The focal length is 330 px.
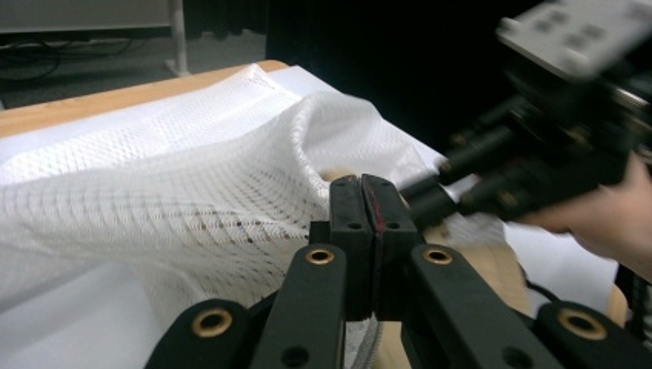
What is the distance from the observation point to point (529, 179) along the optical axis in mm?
173

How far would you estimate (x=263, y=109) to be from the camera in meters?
0.430

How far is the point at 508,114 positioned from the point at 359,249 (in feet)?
0.579

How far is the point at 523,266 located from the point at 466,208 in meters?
0.207

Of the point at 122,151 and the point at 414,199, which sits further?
the point at 122,151

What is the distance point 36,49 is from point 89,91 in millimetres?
418

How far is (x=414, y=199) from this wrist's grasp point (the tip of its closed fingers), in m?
0.098

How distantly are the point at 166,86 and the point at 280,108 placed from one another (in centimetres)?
15.8

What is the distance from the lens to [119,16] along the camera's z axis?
1.357m

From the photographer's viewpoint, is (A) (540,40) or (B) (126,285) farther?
(B) (126,285)

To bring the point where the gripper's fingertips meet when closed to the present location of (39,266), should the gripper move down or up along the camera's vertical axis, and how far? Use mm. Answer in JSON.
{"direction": "down", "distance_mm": 46}

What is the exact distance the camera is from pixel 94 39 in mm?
1648

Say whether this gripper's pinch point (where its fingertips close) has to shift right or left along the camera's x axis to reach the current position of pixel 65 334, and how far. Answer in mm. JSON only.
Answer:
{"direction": "left", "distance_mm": 171}

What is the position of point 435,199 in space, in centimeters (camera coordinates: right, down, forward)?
(6.4, 0.8, 19.4)

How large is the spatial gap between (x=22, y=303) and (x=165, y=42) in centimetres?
196.8

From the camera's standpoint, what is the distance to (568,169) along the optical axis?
168 millimetres

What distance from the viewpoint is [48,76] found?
1.400 metres

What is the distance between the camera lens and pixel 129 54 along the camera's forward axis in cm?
166.8

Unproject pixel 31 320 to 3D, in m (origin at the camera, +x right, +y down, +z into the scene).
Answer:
(-0.183, 0.084, 0.206)

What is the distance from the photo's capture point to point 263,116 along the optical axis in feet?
1.373

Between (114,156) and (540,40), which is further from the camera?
(114,156)

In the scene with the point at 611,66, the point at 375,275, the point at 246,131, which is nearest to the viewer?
the point at 375,275

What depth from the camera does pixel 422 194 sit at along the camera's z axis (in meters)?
0.203

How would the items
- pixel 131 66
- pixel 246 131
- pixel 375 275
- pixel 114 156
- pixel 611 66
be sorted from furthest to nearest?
pixel 131 66, pixel 246 131, pixel 114 156, pixel 611 66, pixel 375 275

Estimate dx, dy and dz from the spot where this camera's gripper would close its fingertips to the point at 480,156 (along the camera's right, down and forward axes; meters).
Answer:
(0.087, -0.026, 0.096)

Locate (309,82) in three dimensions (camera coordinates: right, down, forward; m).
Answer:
(-0.025, -0.156, 0.507)

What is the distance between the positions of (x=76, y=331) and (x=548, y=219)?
288mm
